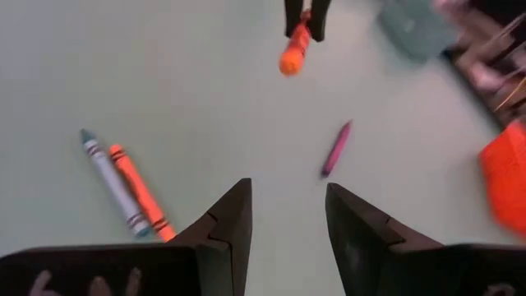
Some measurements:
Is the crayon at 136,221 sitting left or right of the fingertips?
Easy: left.
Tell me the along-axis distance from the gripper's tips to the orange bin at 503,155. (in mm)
Roughly 247 millimetres.
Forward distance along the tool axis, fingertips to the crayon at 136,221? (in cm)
That'd be 5.0 centimetres.
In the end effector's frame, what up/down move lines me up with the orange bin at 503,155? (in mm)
It's 82 millimetres down.
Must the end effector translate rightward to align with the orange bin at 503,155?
Yes
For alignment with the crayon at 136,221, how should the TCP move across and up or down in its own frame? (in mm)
Shift 97 millimetres left and 50 millimetres down.
